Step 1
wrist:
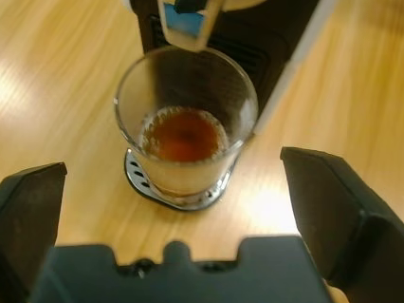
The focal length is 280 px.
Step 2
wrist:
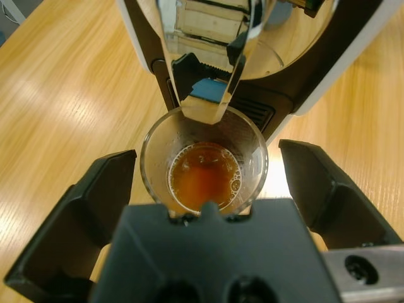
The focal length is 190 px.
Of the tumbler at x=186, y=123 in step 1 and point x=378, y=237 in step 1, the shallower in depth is point x=378, y=237 in step 1.
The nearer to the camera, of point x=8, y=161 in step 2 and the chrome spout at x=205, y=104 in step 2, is the chrome spout at x=205, y=104 in step 2.
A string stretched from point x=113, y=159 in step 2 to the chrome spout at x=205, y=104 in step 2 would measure 2.2 inches.
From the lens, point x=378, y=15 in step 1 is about 13.6 inches away.
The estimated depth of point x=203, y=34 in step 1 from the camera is 4.6 inches.
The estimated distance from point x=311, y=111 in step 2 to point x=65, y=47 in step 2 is 14.0 inches.
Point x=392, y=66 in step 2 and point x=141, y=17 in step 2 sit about 14.4 inches from each other.
